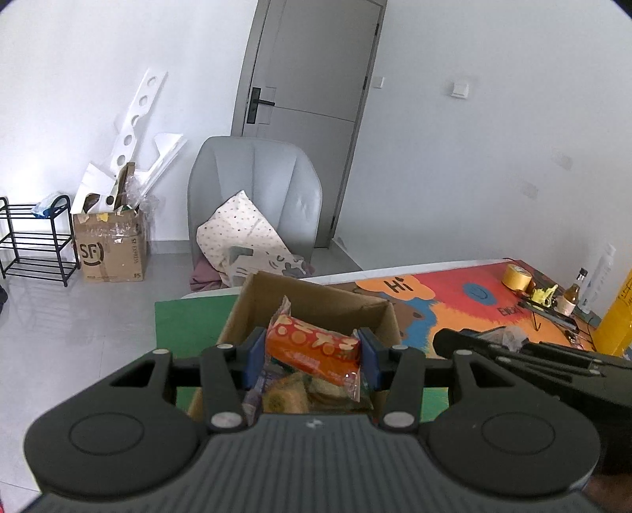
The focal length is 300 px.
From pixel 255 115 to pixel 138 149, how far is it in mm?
725

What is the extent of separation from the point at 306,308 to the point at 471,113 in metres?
1.318

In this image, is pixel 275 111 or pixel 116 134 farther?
pixel 275 111

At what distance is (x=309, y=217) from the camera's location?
102.8 centimetres

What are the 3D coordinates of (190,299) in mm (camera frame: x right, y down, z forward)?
(-177, 51, 399)

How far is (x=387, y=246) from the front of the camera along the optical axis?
173.2 centimetres

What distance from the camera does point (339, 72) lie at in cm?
163.8

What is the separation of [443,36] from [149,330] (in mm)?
2137

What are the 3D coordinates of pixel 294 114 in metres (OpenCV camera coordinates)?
(-0.119, -0.947, 1.687)

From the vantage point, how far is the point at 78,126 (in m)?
1.123

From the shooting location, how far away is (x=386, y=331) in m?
0.289

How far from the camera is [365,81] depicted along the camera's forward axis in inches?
68.36

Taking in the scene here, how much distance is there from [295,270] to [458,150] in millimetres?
971

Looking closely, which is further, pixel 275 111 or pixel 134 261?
pixel 275 111

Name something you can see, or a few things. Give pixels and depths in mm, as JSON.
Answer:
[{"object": "orange snack pack", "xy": [314, 349], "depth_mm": 136}, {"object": "cardboard box", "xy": [316, 303], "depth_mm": 314}]

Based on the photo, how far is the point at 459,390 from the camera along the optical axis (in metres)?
0.071

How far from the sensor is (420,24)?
123.0 centimetres

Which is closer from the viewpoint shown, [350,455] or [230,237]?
[350,455]
